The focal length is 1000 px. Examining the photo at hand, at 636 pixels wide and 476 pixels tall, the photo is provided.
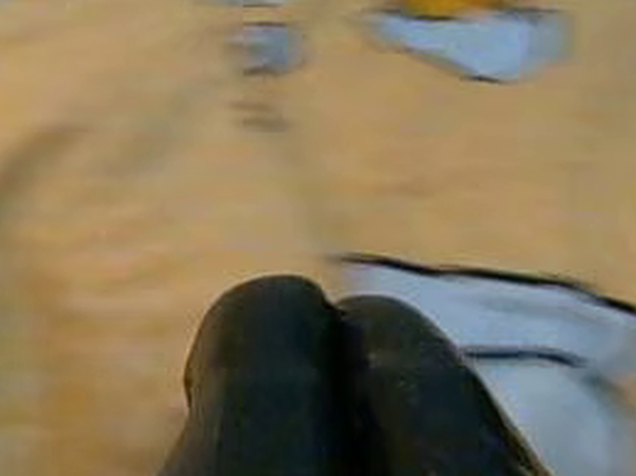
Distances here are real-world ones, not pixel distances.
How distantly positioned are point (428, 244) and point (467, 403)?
40.4cm

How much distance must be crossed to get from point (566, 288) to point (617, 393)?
55 millimetres

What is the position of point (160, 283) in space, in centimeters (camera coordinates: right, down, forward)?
(-6.5, 1.9, 40.4)

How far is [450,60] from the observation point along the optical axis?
63.5 cm

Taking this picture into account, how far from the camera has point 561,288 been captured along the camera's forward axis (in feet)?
1.543

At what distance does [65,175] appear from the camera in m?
0.429

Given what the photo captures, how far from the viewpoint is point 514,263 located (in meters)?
0.477

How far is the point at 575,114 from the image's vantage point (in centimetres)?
58.3

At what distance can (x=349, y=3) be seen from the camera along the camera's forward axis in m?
0.703

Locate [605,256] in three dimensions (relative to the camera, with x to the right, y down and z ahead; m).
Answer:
(0.136, 0.009, 0.486)

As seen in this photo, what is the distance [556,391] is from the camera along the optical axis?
1.440 ft

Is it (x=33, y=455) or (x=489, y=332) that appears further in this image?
(x=489, y=332)

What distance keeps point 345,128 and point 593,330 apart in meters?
0.175

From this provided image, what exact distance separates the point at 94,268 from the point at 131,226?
26 mm

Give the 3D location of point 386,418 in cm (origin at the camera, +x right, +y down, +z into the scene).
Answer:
(0.5, 1.3, 7.4)

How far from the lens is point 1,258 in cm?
40.1

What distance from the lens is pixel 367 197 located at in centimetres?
49.6

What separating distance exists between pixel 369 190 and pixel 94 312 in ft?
0.543

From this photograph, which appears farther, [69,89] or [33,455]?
[69,89]

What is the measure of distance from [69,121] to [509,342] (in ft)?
0.723
